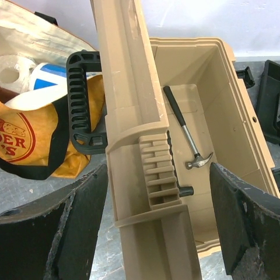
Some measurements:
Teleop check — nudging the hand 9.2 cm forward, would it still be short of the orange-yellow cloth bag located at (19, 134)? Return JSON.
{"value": true}
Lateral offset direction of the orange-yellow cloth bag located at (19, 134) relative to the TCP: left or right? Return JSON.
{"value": "left"}
